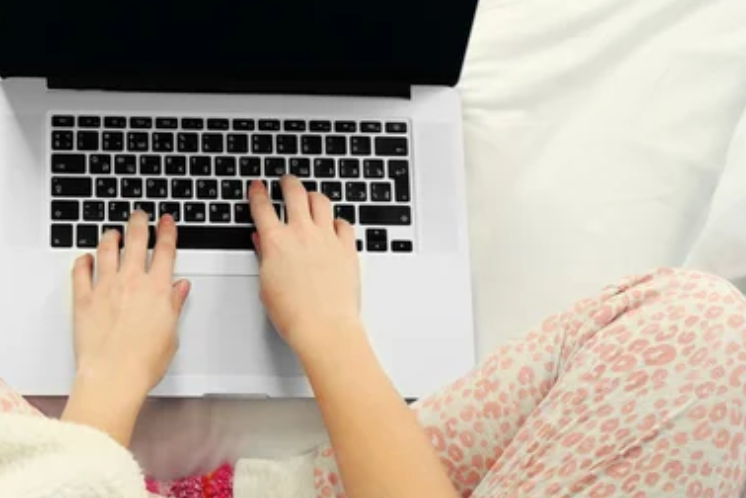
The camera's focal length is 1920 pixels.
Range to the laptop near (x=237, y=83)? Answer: About 1.45 m
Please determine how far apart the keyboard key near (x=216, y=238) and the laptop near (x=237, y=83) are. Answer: About 0.12 m
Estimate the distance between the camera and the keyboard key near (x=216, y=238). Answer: About 1.43 m
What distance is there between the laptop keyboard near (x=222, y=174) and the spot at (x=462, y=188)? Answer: About 0.18 m
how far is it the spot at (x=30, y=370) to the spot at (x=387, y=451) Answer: About 0.27 m
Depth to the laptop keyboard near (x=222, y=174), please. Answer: About 1.44 m
